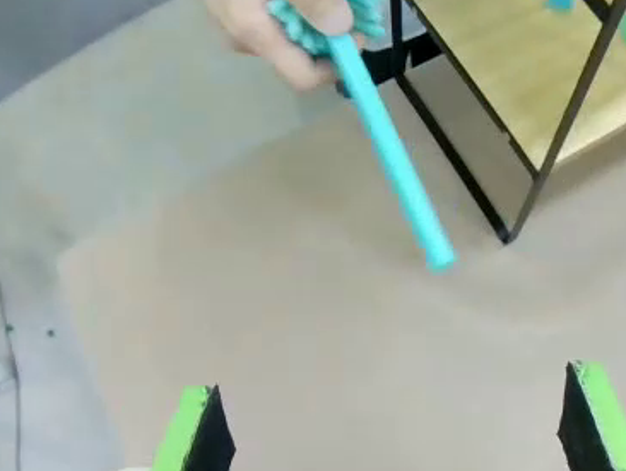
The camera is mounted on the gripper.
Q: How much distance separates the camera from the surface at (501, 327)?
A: approximately 519 millimeters
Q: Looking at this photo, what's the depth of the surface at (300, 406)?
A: approximately 526 millimeters
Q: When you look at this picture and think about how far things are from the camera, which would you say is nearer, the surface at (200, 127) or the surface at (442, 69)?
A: the surface at (442, 69)
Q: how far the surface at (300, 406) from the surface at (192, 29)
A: approximately 1480 millimeters
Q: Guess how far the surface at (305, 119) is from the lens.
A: approximately 1588 millimeters
